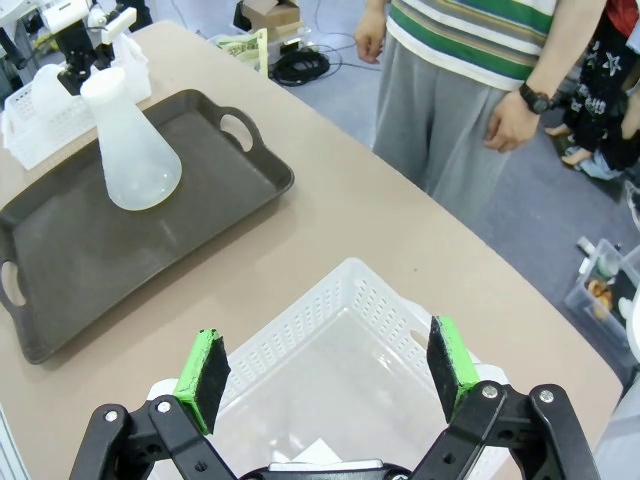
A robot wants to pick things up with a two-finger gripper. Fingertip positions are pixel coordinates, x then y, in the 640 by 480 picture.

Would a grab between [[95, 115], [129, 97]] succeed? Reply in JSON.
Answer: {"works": false, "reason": "too_narrow"}

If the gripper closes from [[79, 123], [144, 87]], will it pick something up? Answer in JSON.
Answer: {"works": true}

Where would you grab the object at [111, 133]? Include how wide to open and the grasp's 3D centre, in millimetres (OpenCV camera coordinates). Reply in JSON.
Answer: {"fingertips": [[82, 123], [142, 91]], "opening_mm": 73, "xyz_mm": [-219, -149, 317]}

